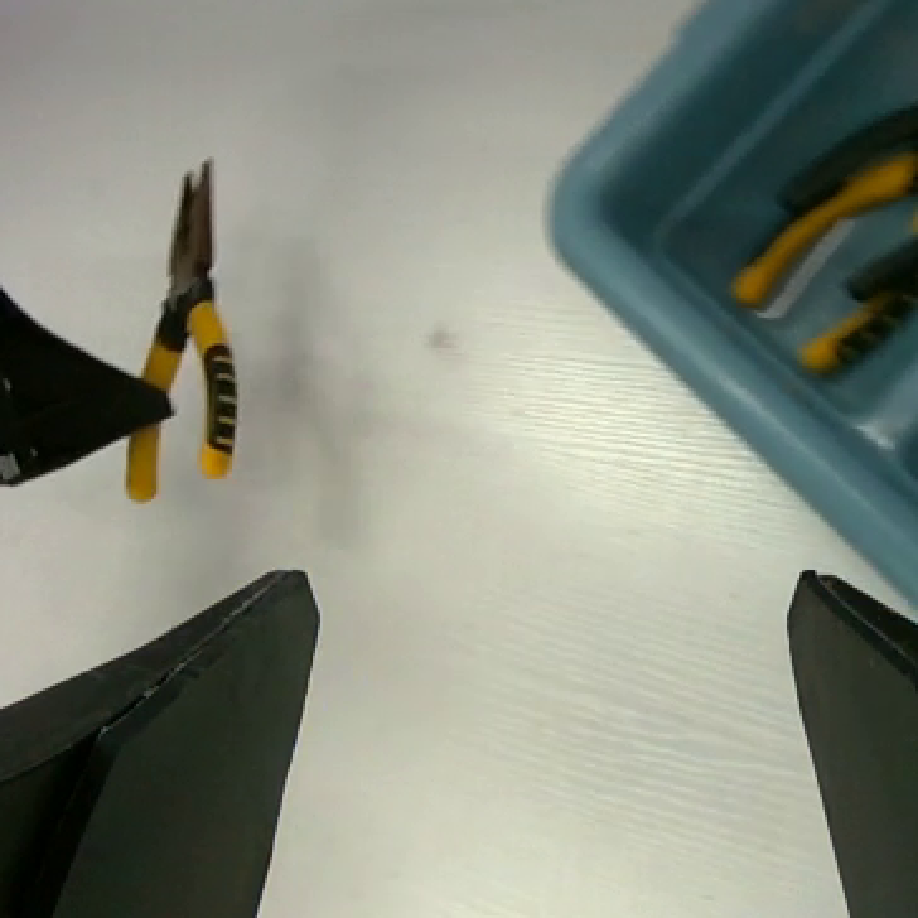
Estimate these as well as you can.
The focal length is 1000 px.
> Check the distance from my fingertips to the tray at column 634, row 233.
8.7 inches
